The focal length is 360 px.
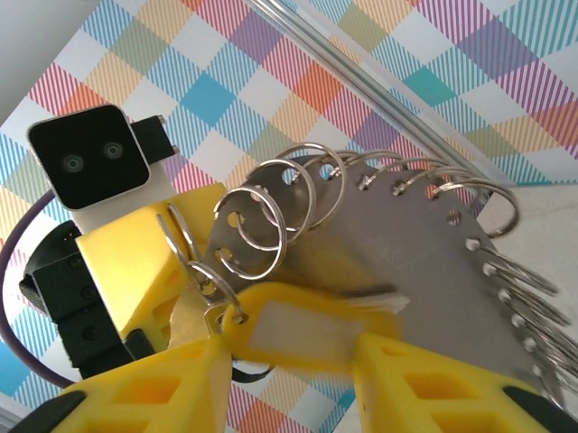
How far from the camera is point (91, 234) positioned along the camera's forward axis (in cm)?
10.4

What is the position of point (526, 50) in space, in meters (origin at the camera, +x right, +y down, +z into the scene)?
(0.339, -0.236, 0.494)

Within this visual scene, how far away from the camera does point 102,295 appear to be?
104 millimetres

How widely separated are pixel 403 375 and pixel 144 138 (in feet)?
0.527

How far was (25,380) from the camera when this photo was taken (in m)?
0.722

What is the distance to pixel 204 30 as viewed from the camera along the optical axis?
753 millimetres

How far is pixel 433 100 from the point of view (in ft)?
2.380

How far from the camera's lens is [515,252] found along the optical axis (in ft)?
2.152

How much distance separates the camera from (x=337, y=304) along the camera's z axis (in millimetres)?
89

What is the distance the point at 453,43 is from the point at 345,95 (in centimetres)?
28.2

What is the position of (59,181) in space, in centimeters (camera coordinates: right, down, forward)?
(-10.1, -1.6, 15.7)

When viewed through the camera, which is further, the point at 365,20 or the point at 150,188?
the point at 365,20

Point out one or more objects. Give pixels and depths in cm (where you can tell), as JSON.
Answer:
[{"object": "yellow-headed key", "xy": [308, 328], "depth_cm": 8.6}, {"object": "keyring", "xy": [415, 262]}]

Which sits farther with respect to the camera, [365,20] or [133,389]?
[365,20]

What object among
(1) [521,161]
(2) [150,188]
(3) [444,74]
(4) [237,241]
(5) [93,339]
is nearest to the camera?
(4) [237,241]

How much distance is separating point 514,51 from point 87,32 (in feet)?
2.540

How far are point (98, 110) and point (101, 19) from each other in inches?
28.28

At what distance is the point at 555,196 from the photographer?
2.158 ft
